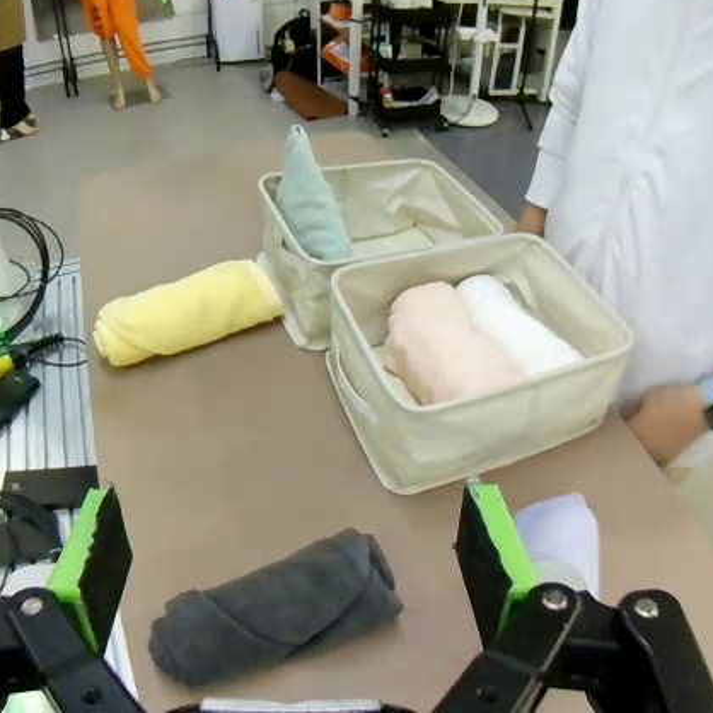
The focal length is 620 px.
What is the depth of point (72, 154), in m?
3.130
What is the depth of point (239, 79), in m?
3.856
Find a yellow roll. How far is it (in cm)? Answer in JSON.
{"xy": [179, 316], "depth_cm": 73.2}
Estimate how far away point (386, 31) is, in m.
3.034
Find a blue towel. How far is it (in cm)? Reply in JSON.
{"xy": [307, 205], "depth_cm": 78.1}
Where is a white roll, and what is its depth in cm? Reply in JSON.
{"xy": [539, 350], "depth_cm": 64.7}
